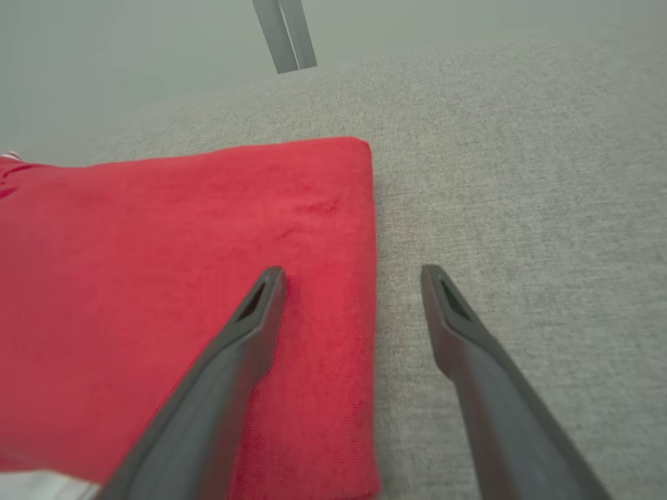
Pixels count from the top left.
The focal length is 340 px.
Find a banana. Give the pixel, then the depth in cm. I can't tell, because I don't see any banana.
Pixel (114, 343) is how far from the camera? Close to 11 cm.
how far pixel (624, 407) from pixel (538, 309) Straight line: 3 cm.
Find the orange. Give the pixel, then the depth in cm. The camera can't see the orange from here.
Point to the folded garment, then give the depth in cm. (125, 291), 12 cm
